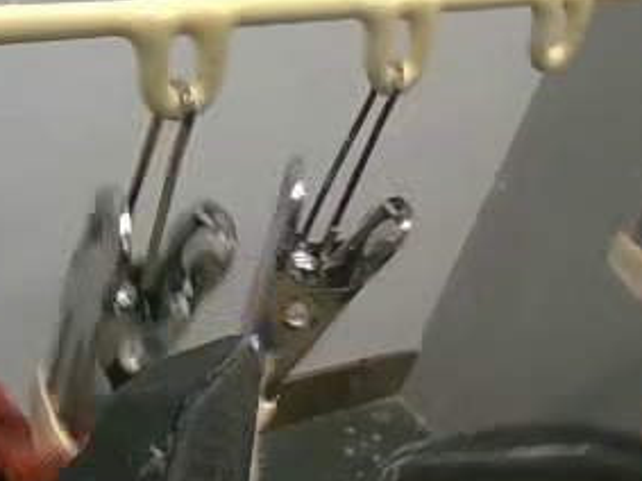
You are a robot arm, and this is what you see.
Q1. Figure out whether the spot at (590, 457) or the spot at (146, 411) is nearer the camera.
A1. spot at (146, 411)

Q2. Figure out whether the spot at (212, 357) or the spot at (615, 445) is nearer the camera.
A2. spot at (212, 357)

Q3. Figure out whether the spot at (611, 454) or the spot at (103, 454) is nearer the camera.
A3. spot at (103, 454)

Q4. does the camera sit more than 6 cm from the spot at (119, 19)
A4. Yes.

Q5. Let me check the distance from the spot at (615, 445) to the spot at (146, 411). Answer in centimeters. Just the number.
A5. 6.6

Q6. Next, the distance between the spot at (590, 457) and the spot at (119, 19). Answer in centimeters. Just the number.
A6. 9.1

